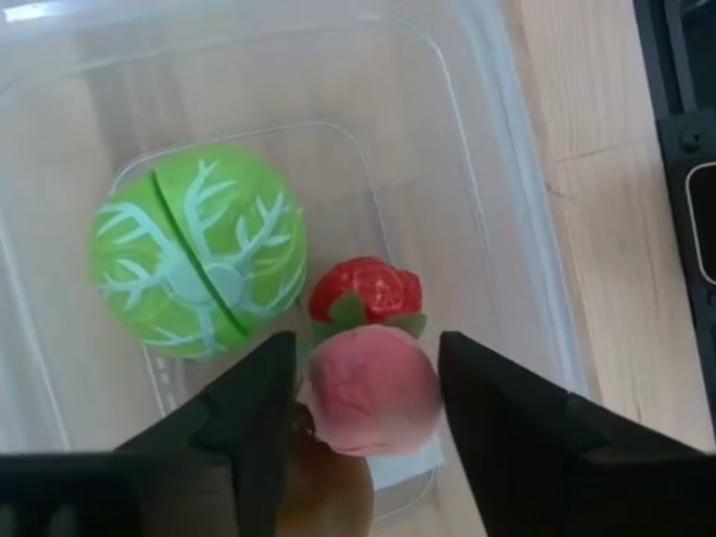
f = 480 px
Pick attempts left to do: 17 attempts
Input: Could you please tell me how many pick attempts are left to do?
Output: 17 attempts
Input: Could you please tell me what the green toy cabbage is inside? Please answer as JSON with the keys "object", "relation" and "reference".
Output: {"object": "green toy cabbage", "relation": "in", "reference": "clear plastic container"}
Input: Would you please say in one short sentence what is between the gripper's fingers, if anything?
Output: A round pink object is between the gripper's fingers.
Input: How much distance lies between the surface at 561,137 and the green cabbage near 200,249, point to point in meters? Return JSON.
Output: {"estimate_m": 0.134}
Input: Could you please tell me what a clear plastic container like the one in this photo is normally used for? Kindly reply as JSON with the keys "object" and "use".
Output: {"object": "clear plastic container", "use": "storing or holding things"}
